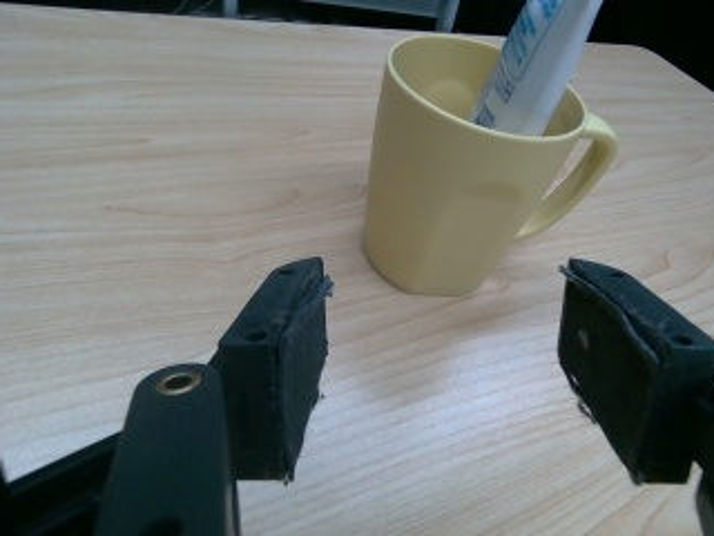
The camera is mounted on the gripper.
Guess how far the tube at (536, 54) is from the lens. Use inches. A rough figure will do. Number only. 6
How far is the point at (358, 427) from me, looking through this camera? Use inches. A rough figure will do. Number only. 8
Estimate the distance between the camera and the mug at (460, 182). Use inches. A rough figure will do. Number only. 7
Please tell me the depth of the point at (266, 470) as seen from the camera. Use inches. A rough figure will do. Number only. 3
What is the distance between the tube at (536, 54) and the mug at (460, 182), measured point to point? Use inches. A rough figure will do. Number only. 2
